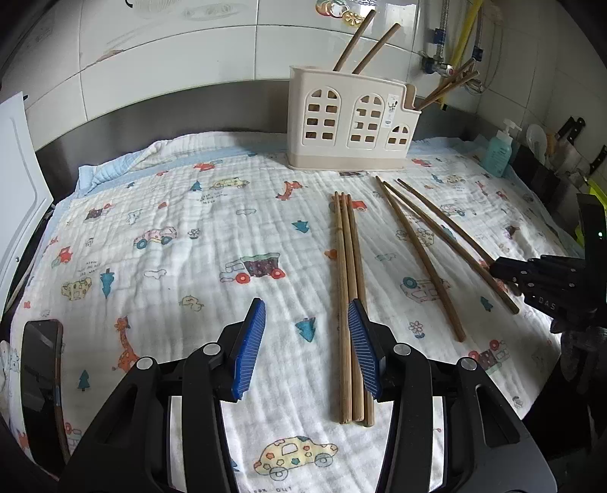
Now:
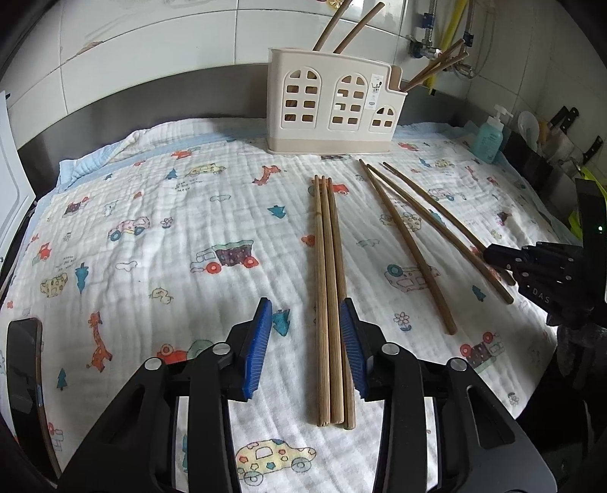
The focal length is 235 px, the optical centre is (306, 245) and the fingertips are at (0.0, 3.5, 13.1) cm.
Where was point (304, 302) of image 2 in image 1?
[328, 312]
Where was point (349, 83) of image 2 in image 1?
[367, 103]
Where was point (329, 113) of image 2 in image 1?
[348, 131]
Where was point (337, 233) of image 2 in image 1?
[357, 247]
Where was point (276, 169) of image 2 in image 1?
[297, 185]
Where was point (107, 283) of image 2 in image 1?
[135, 290]
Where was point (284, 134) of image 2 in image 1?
[305, 151]
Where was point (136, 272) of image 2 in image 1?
[165, 280]
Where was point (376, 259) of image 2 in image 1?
[393, 272]
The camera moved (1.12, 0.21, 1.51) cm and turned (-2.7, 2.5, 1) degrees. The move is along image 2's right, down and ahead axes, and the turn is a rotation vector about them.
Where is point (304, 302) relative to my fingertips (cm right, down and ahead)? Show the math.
Same point in image 1: (328, 312)
Lens distortion: small
Without the rotation = (328, 312) rotated by (2.7, -2.5, -1) degrees = (319, 300)
Disparity in x = 319 - 304 = 15 px
Pixels from centre = 319 - 306 = 13 px
Depth = (focal length * move right - pixels from centre * move ahead) / disparity = (235 * 1.12 - 13 * 1.51) / 15 = (263.2 - 19.63) / 15 = 243.57 / 15 = 16.2 cm
Right of the camera = (x - centre x) * depth / focal length = (304 - 306) * 16.2 / 235 = -0.1 cm
Down from the camera = (y - centre y) * depth / focal length = (302 - 245) * 16.2 / 235 = 3.9 cm
From the fingertips = (right, down, depth) - fingertips = (-0.1, 3.9, 16.2) - (0.0, 3.5, 13.1) = (-0.1, 0.4, 3.1) cm
Between the fingers? no
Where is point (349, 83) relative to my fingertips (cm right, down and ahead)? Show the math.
Same point in image 1: (367, 103)
Lens distortion: too large to triangulate
Depth by eye: about 23.3 cm
Right of the camera: about 5.3 cm
Down from the camera: about -19.8 cm
From the fingertips = (right, down, depth) - fingertips = (5.3, -19.8, 23.3) - (0.0, 3.5, 13.1) = (5.3, -23.3, 10.2) cm
Between the fingers? no
